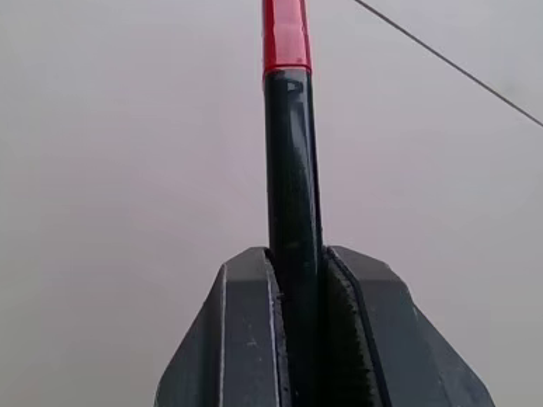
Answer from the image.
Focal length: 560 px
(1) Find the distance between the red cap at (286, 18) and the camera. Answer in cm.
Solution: 10.9
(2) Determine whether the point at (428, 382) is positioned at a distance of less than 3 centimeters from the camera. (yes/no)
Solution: No
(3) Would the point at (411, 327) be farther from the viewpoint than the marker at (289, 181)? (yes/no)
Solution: No
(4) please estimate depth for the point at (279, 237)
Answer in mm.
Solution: 89
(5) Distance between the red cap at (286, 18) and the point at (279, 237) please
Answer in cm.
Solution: 4.6
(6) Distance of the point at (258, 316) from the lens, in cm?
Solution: 6.8
